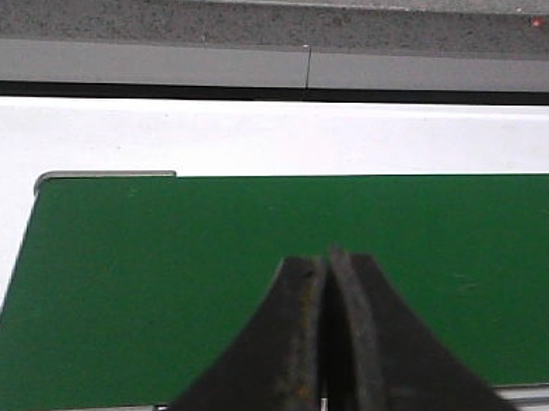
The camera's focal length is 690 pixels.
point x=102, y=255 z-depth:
0.375 meters.
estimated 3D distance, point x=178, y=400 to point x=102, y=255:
0.311 meters.
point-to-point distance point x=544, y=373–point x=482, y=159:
0.260 meters.
